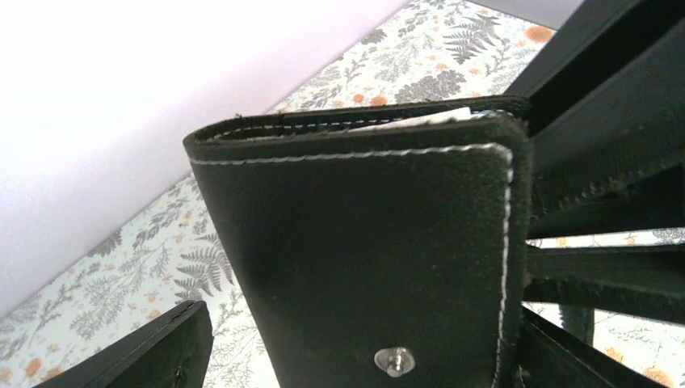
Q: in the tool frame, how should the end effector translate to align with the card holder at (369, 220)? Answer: Right 0.3 centimetres / up 3.9 centimetres.
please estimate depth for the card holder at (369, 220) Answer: Around 6.6 centimetres.
